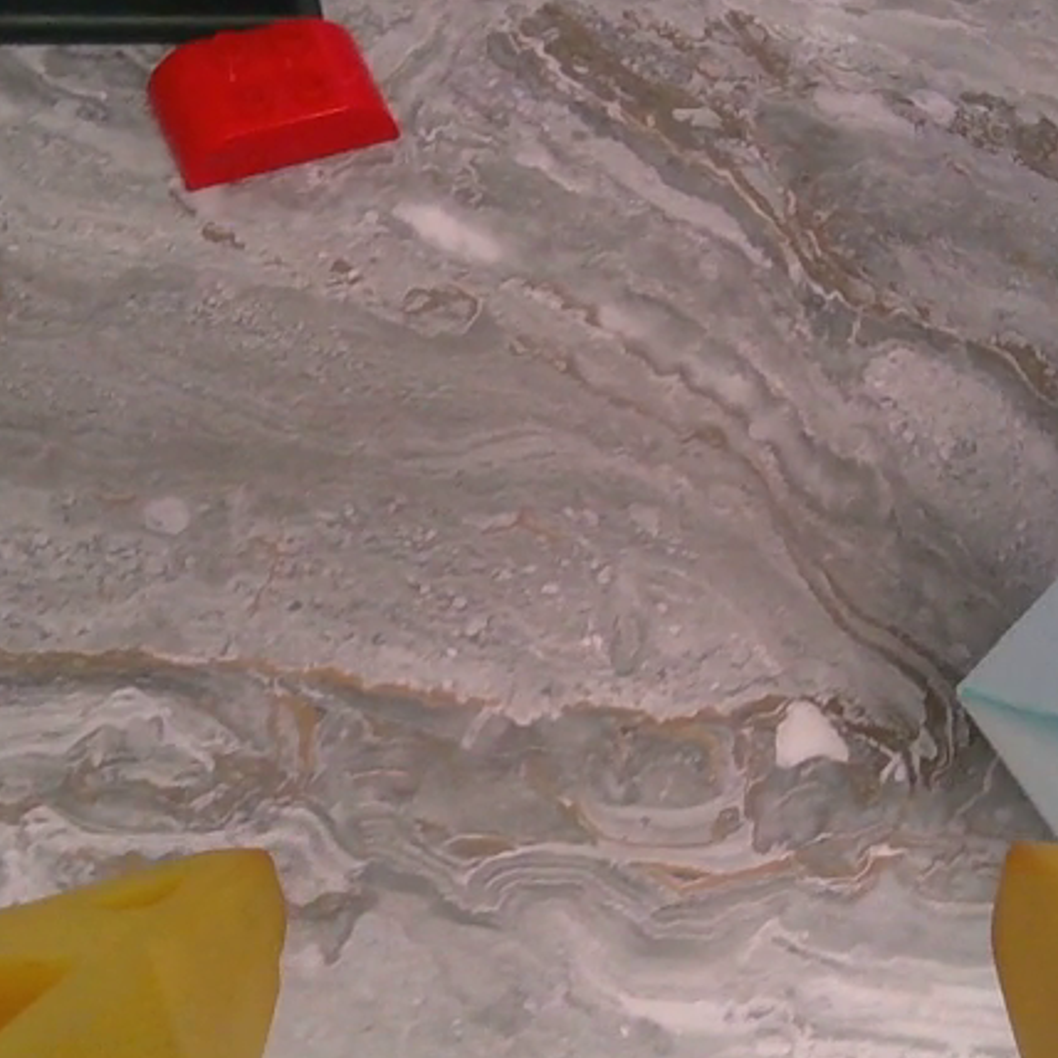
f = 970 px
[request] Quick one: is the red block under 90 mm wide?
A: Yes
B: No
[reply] A
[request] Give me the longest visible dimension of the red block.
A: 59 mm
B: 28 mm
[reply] A
